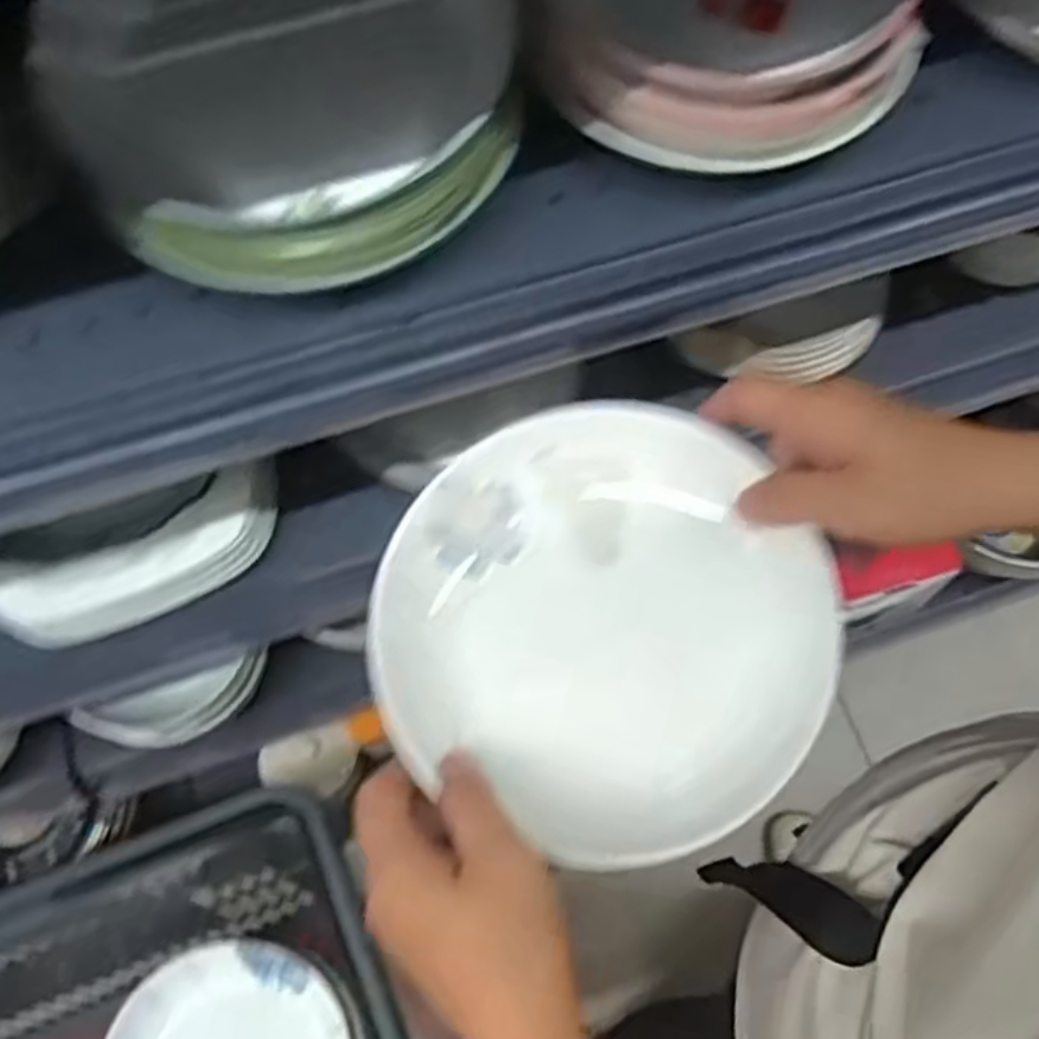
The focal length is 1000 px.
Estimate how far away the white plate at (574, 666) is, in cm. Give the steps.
Edge pixels: (364, 639), (844, 637)
Physical size ≈ 19.7 cm
Apparent size = √((844 − 364)² + (639 − 637)²) = 480 px
Depth = focal length × physical size / apparent size = 1000 × 19.7 / 480 = 41.0 cm
